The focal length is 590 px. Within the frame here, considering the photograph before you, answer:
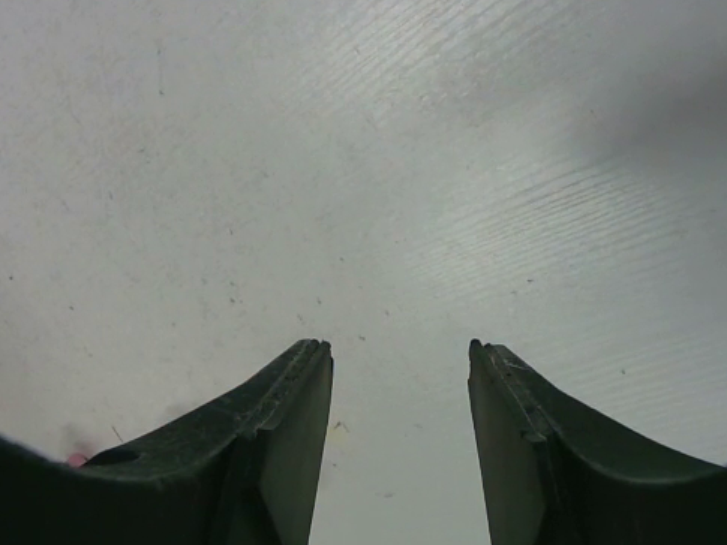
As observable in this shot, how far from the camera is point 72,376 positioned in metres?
0.402

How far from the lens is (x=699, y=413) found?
0.227m

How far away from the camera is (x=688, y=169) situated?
0.187 meters

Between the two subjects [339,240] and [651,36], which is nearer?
[651,36]

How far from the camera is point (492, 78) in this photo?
0.658 ft

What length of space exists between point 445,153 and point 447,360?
0.096 metres

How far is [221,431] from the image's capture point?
0.273 ft

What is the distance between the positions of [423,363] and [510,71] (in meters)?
0.137

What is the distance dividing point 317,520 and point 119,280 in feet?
0.600

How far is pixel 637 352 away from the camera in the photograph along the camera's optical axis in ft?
0.740

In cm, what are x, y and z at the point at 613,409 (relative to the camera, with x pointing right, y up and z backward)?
(10.4, -5.7, -24.2)

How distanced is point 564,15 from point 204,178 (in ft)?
0.565

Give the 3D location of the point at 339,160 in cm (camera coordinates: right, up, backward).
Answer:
(-1.0, 4.6, -24.2)

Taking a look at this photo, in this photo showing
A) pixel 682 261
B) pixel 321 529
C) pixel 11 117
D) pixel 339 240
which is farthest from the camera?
pixel 321 529

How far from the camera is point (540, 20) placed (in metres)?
0.185

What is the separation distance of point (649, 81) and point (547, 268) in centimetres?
7.8

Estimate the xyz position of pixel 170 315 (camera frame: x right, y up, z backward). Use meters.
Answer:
(-0.105, -0.023, -0.332)

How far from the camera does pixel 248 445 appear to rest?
7.8 cm

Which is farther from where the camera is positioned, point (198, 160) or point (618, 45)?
point (198, 160)

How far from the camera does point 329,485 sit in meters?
0.345

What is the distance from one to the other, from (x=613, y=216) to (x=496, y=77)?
0.213 ft

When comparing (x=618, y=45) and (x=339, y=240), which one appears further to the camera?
(x=339, y=240)

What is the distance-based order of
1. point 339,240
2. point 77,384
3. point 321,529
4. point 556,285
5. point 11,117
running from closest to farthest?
point 556,285, point 339,240, point 11,117, point 321,529, point 77,384
